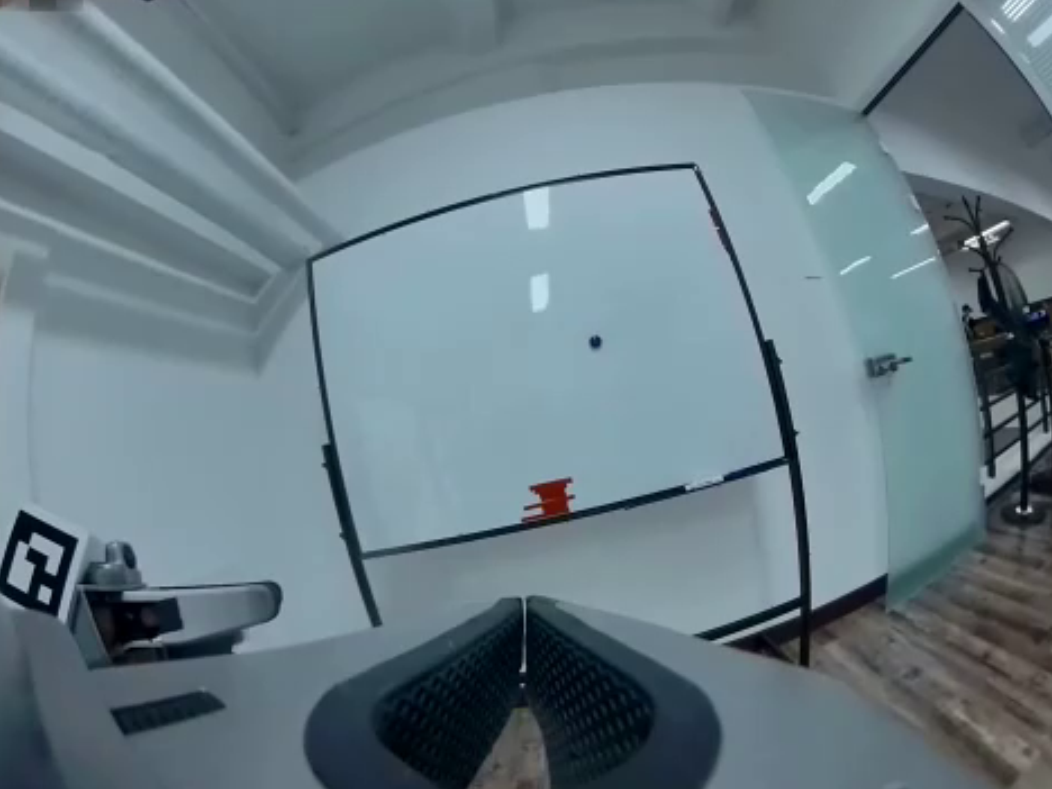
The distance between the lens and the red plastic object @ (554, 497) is eight hundred seventeen millimetres.
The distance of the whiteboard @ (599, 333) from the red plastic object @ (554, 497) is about four hundred twenty millimetres.
